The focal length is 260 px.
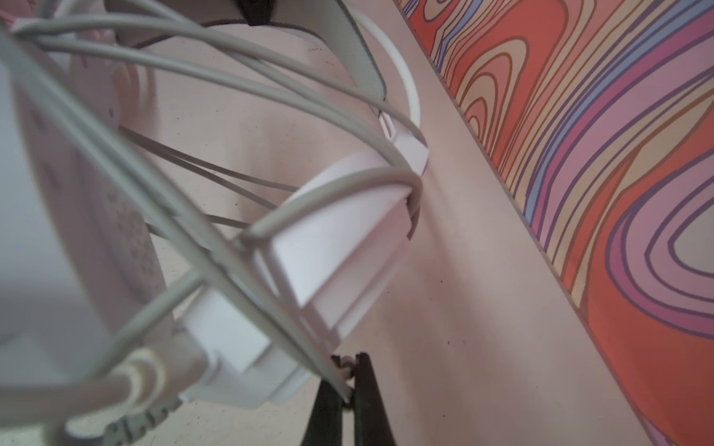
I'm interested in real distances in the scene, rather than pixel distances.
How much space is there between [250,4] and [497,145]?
389mm

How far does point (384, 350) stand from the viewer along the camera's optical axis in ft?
0.76

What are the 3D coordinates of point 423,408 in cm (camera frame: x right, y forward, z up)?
(5.5, 22.6, -14.6)

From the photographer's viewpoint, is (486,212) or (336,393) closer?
(336,393)

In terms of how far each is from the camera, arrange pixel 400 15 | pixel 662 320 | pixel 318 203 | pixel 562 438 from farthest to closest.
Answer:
pixel 400 15 → pixel 662 320 → pixel 562 438 → pixel 318 203

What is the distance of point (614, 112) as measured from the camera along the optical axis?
30.8 cm

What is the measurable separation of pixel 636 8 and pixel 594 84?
6.8 cm

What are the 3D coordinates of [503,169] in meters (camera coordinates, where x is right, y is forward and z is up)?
(0.231, 0.422, 0.079)

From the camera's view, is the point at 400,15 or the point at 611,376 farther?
the point at 400,15

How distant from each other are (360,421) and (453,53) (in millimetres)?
535

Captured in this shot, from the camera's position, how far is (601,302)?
0.35 meters

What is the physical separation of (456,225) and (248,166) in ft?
0.80

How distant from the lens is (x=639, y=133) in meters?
0.29

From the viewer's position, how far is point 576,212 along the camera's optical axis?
35.4 cm

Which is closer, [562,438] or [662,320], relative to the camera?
[562,438]

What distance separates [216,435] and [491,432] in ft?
0.74

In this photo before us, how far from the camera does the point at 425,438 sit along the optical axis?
0.712ft

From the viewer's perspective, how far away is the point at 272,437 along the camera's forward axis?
7.18 inches

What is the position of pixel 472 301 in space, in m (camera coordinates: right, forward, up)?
(0.124, 0.288, -0.079)

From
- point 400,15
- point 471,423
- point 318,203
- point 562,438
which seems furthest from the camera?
point 400,15

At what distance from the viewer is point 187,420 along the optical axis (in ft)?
0.56

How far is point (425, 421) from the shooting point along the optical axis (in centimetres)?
22.2

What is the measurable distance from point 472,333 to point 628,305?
216mm
